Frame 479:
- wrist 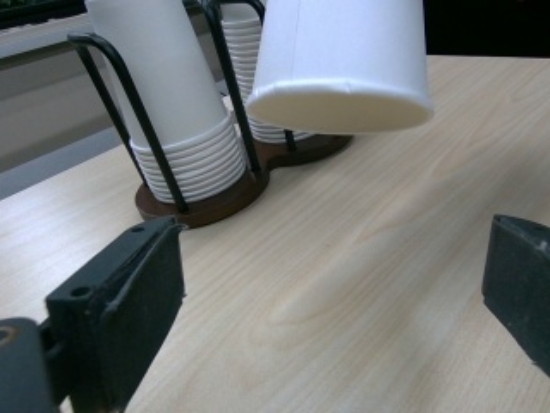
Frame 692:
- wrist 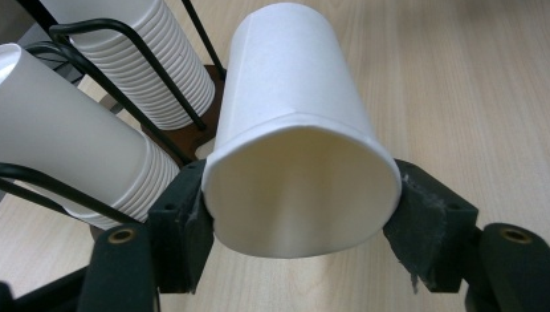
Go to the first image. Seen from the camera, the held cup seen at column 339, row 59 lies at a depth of 12.2 centimeters.
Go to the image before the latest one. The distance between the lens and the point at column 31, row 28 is 130.6 centimeters.
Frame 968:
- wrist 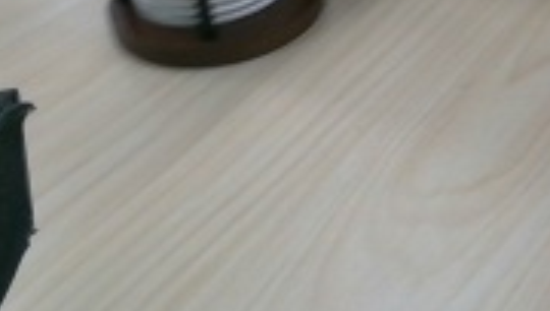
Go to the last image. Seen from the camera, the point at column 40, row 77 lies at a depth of 29.7 centimeters.
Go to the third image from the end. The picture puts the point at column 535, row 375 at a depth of 13.2 centimeters.
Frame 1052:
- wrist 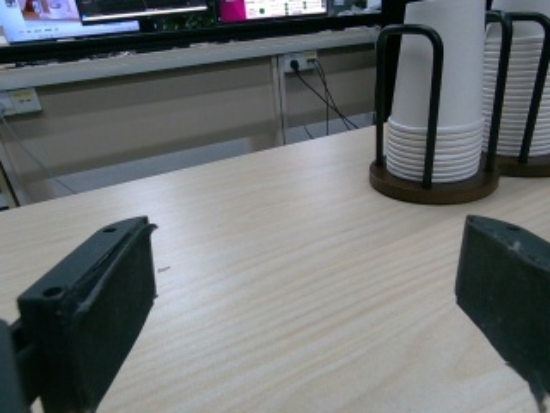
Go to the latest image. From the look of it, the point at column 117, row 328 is 7.6 centimeters from the camera.
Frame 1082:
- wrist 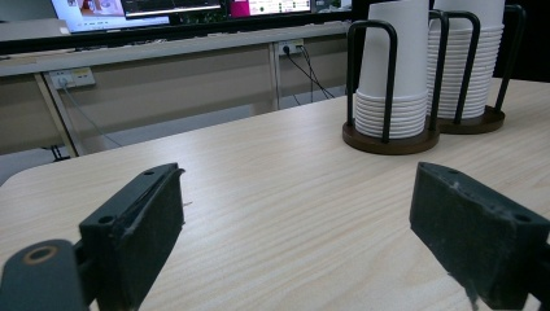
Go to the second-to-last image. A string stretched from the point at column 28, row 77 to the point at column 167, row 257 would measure 138.5 centimeters.
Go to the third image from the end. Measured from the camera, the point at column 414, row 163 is 22.8 centimeters away.
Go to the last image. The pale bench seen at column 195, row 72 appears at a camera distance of 152.2 centimeters.
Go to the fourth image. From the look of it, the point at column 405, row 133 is 29.7 centimeters from the camera.
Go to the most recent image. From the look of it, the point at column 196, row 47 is 146.3 centimeters from the camera.
